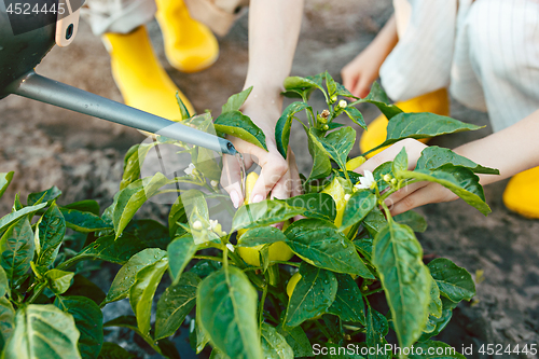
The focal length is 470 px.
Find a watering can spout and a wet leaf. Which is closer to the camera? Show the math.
Watering can spout: at (113, 112), depth ≈ 55.6 cm
Wet leaf: at (403, 279), depth ≈ 45.5 cm
Comparison: 45.5 < 55.6
Answer: wet leaf
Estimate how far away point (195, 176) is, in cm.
64.5
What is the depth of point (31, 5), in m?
0.486
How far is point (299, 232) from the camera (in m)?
0.557
